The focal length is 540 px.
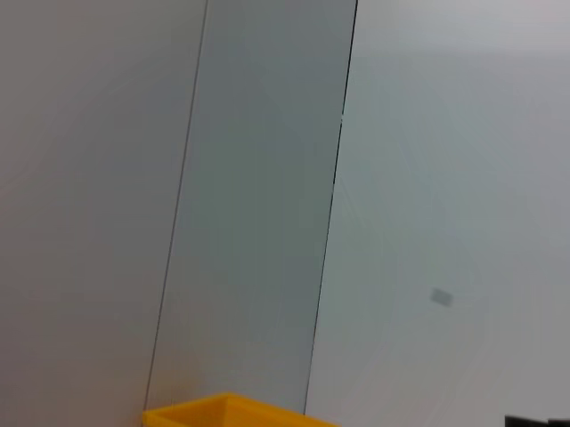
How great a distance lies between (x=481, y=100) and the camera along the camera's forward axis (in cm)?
85.1

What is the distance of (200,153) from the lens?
1.970 ft

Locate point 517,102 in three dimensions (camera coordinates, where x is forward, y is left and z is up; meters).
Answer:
(0.830, -0.361, 0.172)

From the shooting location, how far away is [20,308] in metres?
0.417

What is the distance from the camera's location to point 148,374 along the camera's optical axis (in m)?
0.556

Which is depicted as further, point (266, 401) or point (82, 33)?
point (266, 401)

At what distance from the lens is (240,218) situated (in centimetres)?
68.3

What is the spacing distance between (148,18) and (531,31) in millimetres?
607

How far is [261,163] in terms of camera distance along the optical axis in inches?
28.31

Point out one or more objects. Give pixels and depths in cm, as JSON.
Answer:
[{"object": "yellow trash can", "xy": [222, 411], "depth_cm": 62.1}]

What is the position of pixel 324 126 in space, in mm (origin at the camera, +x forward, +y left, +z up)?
(887, -74, 146)

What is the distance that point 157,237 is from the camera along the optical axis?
549 millimetres

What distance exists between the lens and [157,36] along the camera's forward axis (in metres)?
0.526

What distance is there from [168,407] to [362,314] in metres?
0.417

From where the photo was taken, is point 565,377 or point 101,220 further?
point 565,377

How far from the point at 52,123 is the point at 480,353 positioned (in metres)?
0.666

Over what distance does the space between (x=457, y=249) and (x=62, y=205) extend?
60.1cm

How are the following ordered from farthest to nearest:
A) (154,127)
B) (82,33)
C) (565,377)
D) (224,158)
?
(565,377)
(224,158)
(154,127)
(82,33)
